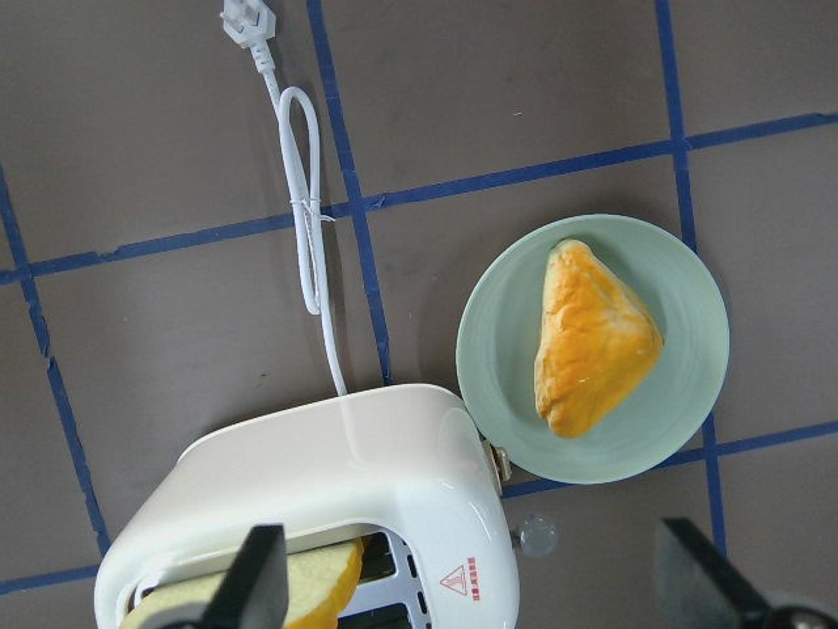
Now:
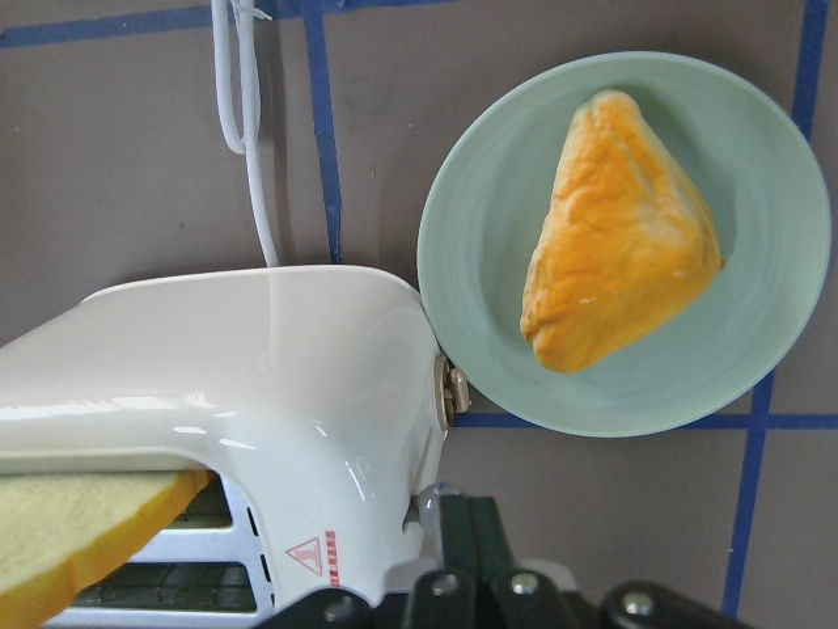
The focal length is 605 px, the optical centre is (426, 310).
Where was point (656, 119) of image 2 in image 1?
[600, 254]
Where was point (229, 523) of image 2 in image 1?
[394, 572]
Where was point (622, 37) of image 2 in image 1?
[569, 206]
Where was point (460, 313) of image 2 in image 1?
[489, 407]
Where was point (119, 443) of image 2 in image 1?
[316, 523]
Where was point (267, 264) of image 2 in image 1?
[338, 393]
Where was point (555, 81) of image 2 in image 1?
[533, 239]
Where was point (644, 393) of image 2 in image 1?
[630, 444]
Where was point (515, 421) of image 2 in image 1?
[538, 486]
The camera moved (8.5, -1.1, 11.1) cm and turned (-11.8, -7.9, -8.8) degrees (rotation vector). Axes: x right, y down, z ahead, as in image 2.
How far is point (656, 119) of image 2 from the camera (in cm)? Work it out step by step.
Match in image 1: (600, 254)
Lens distortion: small
With the camera's turn undone = (600, 254) rotated by (11.8, 7.9, 8.8) degrees = (721, 155)
Shift in x = 721 - 656 = 65 px
Pixels from centre = 721 - 426 = 295 px
Depth = (focal length × move right - pixels from centre × move ahead) / shift = (605 × 8.5 - 295 × 11.1) / 65 = (5142.5 - 3274.5) / 65 = 1868 / 65 = 28.7 cm
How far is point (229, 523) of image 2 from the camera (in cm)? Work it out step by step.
Match in image 1: (394, 572)
Lens distortion: small
With the camera's turn undone = (394, 572) rotated by (11.8, 7.9, 8.8) degrees = (449, 433)
Shift in x = 449 - 229 = 220 px
Pixels from centre = 449 - 426 = 23 px
Depth = (focal length × move right - pixels from centre × move ahead) / shift = (605 × 8.5 - 23 × 11.1) / 220 = (5142.5 - 255.3) / 220 = 4887.2 / 220 = 22.2 cm
